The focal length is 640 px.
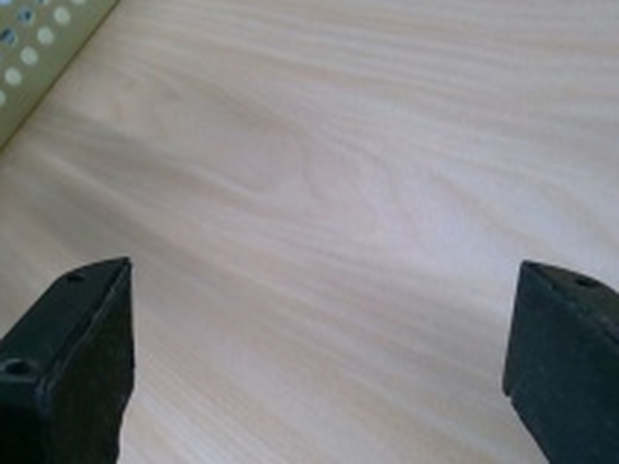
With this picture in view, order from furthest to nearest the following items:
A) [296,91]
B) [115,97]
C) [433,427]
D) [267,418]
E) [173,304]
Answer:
[115,97] → [296,91] → [173,304] → [267,418] → [433,427]

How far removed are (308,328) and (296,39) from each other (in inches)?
5.49

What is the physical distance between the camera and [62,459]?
67mm

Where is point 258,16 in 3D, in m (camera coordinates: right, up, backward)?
(-0.025, 0.103, -0.306)

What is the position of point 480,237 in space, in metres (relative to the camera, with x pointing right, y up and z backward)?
(0.051, -0.002, -0.196)

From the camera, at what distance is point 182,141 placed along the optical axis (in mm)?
287

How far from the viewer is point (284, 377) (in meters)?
0.203

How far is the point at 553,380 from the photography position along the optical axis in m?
0.089

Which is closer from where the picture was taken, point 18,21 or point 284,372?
point 284,372

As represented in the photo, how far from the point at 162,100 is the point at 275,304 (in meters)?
0.142

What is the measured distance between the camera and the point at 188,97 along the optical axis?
0.301 m

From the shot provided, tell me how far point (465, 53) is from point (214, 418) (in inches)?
6.12

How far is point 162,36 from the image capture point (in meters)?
0.338

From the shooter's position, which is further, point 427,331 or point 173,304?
point 173,304

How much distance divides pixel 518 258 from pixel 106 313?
0.136 meters

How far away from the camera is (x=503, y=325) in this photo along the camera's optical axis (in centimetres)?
18.0

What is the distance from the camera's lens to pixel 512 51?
225 millimetres

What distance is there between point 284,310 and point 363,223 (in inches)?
1.58

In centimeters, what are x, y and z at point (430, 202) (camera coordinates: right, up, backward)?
(3.9, 0.9, -21.0)

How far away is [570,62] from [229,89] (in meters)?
0.143

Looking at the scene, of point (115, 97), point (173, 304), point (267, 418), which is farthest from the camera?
point (115, 97)

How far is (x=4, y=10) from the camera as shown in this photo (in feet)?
1.088

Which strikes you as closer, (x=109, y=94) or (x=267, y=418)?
(x=267, y=418)
